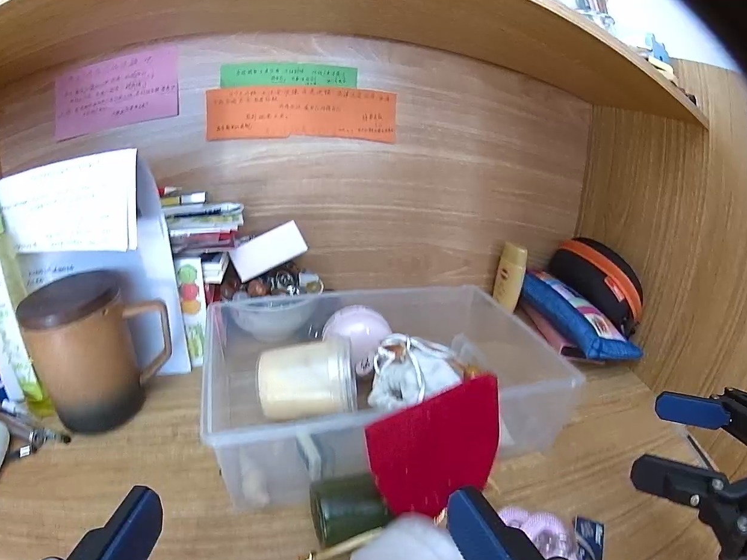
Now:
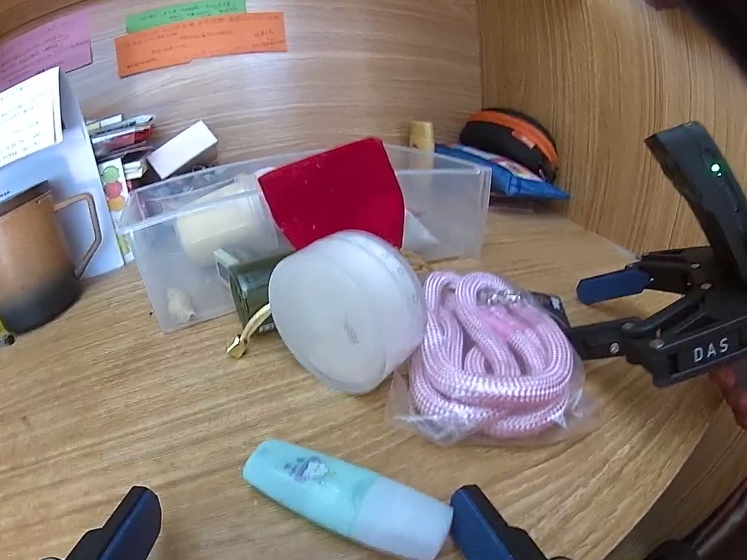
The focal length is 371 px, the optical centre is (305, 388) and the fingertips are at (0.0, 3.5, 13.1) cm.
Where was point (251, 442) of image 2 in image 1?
out of view
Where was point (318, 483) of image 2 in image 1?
out of view
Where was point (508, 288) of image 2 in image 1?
[562, 530]
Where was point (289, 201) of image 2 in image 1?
[390, 458]
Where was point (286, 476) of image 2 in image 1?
out of view
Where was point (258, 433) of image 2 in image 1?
out of view
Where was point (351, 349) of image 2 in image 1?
out of view
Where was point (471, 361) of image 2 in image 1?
out of view
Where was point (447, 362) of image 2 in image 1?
out of view
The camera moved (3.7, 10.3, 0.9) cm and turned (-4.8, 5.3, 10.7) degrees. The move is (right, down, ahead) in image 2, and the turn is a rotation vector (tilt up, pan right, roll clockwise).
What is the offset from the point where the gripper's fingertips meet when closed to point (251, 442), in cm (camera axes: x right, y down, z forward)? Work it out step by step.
Same point in image 1: out of view, so can't triangulate
Estimated depth ≈ 14.9 cm
Right of the camera = (x − centre x) × depth / focal length = (251 − 305) × 14.9 / 371 = -2.2 cm
Down from the camera = (y − centre y) × depth / focal length = (442 − 388) × 14.9 / 371 = 2.2 cm
Offset = (right, down, depth) − fingertips = (-2.2, 2.2, 14.9) − (0.0, 3.5, 13.1) = (-2.2, -1.3, 1.8) cm
Would closing now pinch that exact spot? no
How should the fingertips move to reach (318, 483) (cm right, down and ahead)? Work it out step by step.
Same point in image 1: out of view, so can't triangulate
Estimated depth ≈ 11.5 cm
Right of the camera = (x − centre x) × depth / focal length = (318 − 305) × 11.5 / 371 = 0.4 cm
Down from the camera = (y − centre y) × depth / focal length = (483 − 388) × 11.5 / 371 = 2.9 cm
Offset = (right, down, depth) − fingertips = (0.4, 2.9, 11.5) − (0.0, 3.5, 13.1) = (0.4, -0.6, -1.6) cm
Would closing now pinch that exact spot? yes
